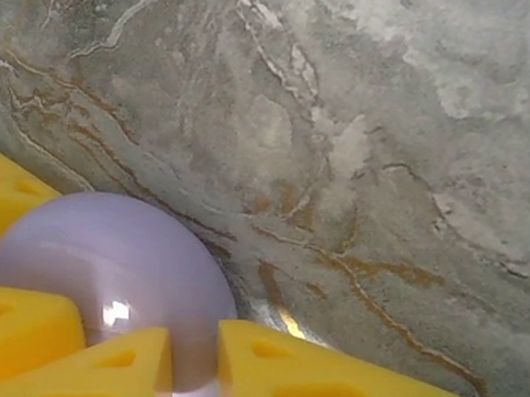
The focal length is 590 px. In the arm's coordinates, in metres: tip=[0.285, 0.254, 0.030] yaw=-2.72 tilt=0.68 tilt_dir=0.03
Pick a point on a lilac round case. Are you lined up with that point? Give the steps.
Lilac round case: pixel (105, 250)
Going straight down, the gripper lands at: (193, 350)
Offset right in the picture ≈ -0.014 m
Offset up in the picture ≈ 0.015 m
Picture right, in the arm's axes = (cos(yaw), sin(yaw)) = (cos(-2.72), sin(-2.72)) = (-0.912, -0.409)
Picture up, in the arm's axes = (-sin(yaw), cos(yaw)) = (0.409, -0.912)
Move = offset right * picture right + offset up * picture up = -0.014 * (-0.912, -0.409) + 0.015 * (0.409, -0.912) = (0.019, -0.008) m
Goal = tip + move = (0.285, 0.254) + (0.019, -0.008) = (0.304, 0.246) m
Distance to move = sqrt(0.019^2 + (-0.008)^2) = 0.021 m
Lined up (within 0.02 m)? 0.021 >= 0.02, so no
